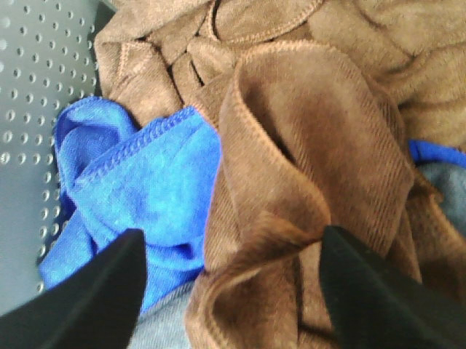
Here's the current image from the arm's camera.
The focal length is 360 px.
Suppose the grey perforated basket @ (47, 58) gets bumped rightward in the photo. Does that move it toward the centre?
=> yes
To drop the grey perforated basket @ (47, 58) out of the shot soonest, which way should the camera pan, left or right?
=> right
